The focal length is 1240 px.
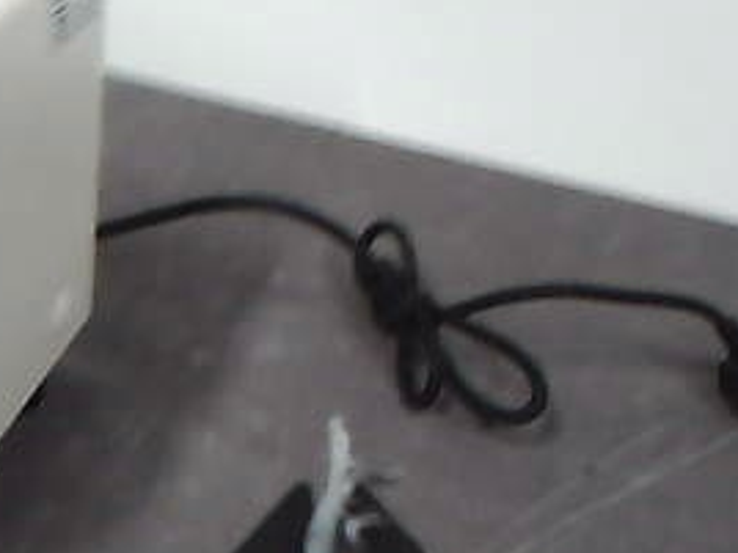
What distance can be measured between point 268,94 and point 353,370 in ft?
0.914

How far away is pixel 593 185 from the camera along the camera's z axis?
0.790 meters

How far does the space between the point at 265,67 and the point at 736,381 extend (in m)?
0.363

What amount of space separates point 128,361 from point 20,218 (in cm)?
15.2

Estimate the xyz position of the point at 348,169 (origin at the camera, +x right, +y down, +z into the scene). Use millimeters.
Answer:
(-13, -66, 754)

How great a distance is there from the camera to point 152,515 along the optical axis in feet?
1.587

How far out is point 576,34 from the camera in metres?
0.740

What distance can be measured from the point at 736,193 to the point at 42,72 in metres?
0.493

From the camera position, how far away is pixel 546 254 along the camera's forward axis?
70.7 cm

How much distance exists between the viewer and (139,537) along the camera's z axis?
0.472 m

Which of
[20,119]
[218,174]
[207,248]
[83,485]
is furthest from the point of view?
[218,174]

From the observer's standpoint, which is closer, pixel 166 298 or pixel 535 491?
pixel 535 491

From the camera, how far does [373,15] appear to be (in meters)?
0.761

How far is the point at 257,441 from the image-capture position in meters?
0.532

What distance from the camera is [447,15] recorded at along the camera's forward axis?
29.57 inches

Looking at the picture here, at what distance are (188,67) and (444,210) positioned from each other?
0.671 feet

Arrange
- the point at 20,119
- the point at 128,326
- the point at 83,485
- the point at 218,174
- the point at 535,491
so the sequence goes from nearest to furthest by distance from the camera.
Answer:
the point at 20,119, the point at 83,485, the point at 535,491, the point at 128,326, the point at 218,174

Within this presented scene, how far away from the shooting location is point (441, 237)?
703 millimetres

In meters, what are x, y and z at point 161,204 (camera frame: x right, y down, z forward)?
(-0.115, -0.040, 0.682)

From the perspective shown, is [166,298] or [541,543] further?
[166,298]

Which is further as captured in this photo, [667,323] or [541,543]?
[667,323]

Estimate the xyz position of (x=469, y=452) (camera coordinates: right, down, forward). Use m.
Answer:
(0.044, 0.078, 0.550)

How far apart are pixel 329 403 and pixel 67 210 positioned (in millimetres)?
157
